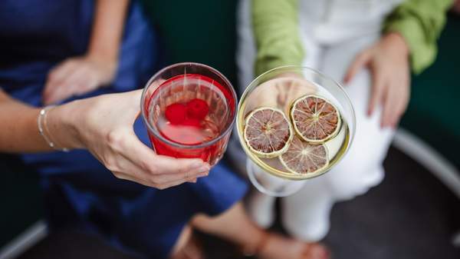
the glass rim @ <253, 86>, width
(in cm) 9.8 centimeters
I'm about to grab the dried lime slice @ <267, 132>. How wide is it? (in cm) 4.0 centimeters
What gripper opening do I need for the red cocktail? (in cm) 7.7 centimeters
Judging from the image, how far is the glass rim @ <253, 86> from the red cocktail @ <189, 111>? (in cm) 5.9 centimeters
